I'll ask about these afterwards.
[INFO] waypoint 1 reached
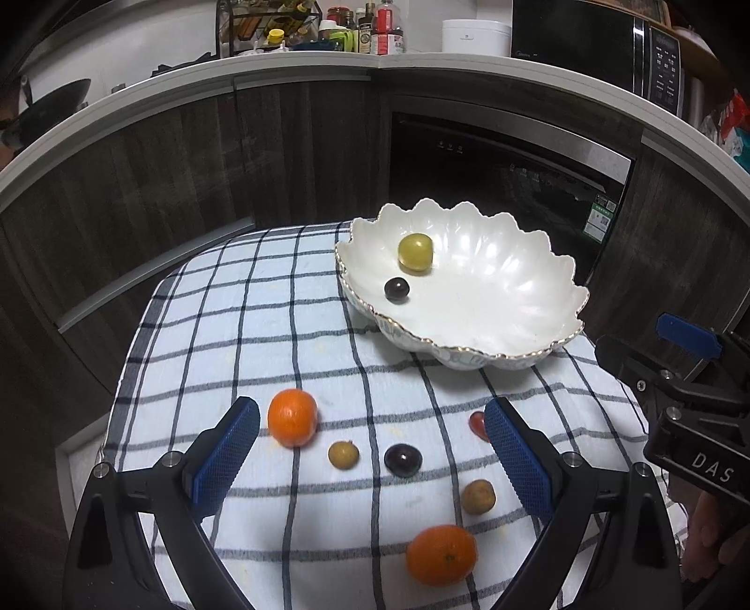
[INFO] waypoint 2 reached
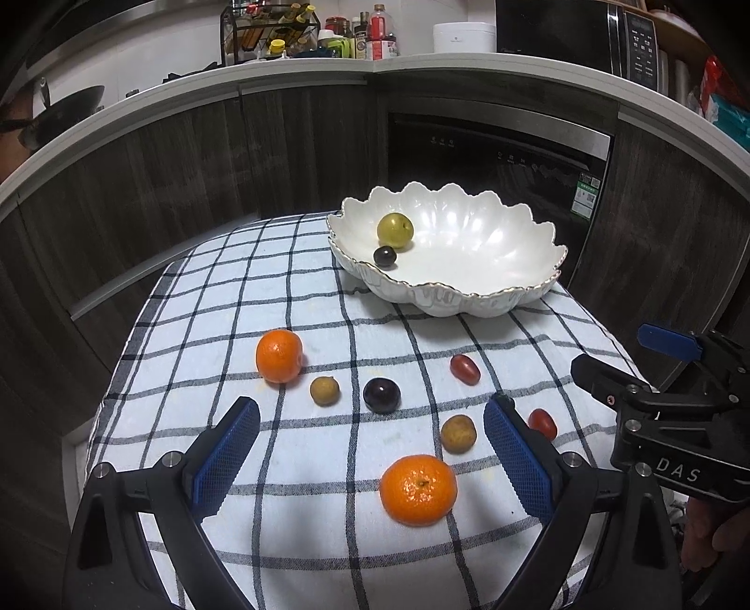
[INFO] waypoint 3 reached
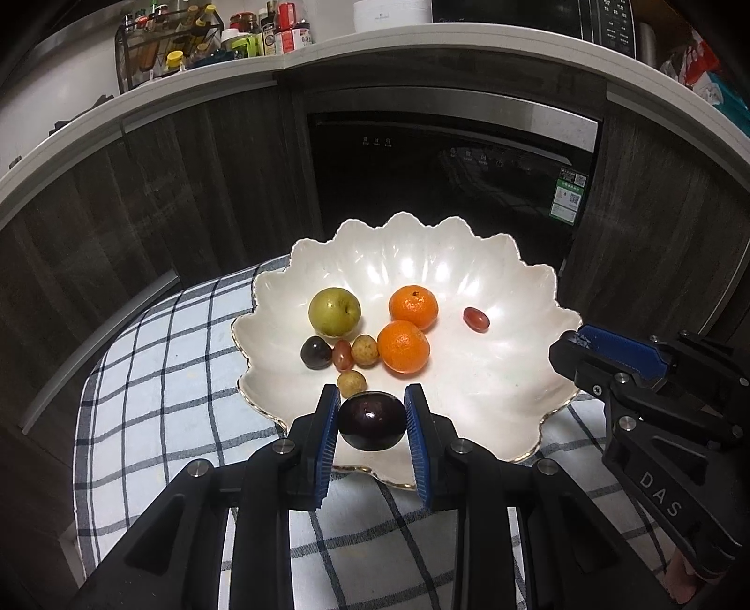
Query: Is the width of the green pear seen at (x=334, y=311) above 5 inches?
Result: No.
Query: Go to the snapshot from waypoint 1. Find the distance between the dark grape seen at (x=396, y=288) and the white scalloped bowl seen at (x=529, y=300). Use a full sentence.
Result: From the dark grape seen at (x=396, y=288) to the white scalloped bowl seen at (x=529, y=300) it is 6.9 inches.
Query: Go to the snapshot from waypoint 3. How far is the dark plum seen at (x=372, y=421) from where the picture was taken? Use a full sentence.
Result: From where the picture was taken, the dark plum seen at (x=372, y=421) is about 4.1 inches away.
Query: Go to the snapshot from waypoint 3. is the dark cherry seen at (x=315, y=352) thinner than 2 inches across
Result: Yes.
